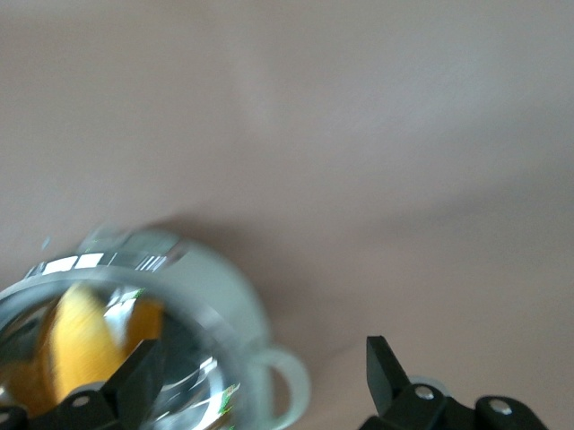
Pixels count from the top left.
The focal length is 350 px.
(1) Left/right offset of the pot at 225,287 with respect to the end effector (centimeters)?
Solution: left 5.1 cm
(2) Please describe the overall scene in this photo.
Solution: A pale container with a shiny metallic interior and a looped handle stands at the lower left, with something yellow visible in it. The surrounding surface is plain and beige-grey, and the black fingers of a gripper appear along the bottom edge.
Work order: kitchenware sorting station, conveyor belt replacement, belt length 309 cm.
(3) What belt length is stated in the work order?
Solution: The work order states a belt length of 309 cm.
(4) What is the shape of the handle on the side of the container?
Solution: The handle is a curved loop.
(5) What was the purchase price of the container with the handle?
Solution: The purchase price of the container cannot be determined from the photo.
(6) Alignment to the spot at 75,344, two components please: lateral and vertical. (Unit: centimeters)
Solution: left 14.8 cm, down 4.7 cm
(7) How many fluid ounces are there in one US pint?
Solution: There are 16 US fluid ounces in one US pint.
